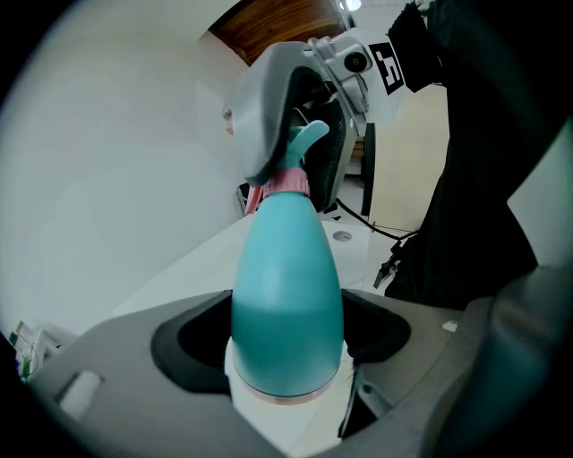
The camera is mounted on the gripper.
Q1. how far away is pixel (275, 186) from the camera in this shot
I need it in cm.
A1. 8.0 cm.

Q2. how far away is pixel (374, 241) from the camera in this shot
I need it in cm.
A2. 156.4 cm.

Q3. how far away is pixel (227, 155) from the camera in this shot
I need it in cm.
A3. 121.9 cm.

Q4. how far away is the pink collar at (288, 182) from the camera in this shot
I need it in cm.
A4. 7.8 cm.

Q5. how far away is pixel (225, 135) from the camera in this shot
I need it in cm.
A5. 113.9 cm.

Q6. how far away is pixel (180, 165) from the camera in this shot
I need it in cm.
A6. 86.4 cm.

